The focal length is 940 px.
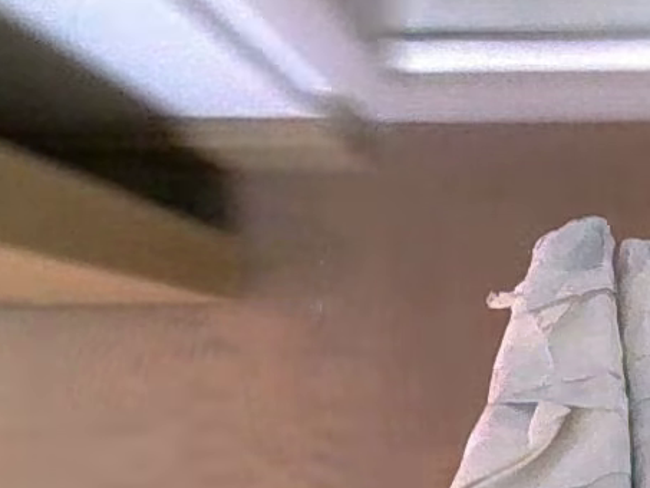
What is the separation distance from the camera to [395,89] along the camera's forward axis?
60.4cm

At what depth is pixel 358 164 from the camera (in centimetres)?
65.0

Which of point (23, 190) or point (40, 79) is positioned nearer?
point (23, 190)

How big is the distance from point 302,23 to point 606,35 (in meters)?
0.184

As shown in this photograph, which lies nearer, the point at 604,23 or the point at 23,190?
the point at 23,190

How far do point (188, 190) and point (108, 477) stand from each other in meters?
0.205

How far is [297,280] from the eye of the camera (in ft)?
2.146

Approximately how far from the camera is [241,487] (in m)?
0.641

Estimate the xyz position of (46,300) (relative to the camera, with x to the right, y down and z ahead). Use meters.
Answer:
(-0.182, 0.039, 0.676)

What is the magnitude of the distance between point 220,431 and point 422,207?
20.5cm

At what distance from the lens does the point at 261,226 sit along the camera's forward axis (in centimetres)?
66.8

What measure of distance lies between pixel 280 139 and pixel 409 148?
87 mm

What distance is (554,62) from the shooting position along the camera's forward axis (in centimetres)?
56.1

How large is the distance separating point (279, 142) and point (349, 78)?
8.2cm

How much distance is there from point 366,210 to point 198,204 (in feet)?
0.387

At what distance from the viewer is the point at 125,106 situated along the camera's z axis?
603mm

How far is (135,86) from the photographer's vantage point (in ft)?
1.878

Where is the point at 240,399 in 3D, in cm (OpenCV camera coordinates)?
(-5.4, 10.6, 65.2)

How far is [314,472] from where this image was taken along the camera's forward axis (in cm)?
62.8

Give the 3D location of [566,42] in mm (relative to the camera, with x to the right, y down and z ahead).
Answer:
(146, -123, 552)
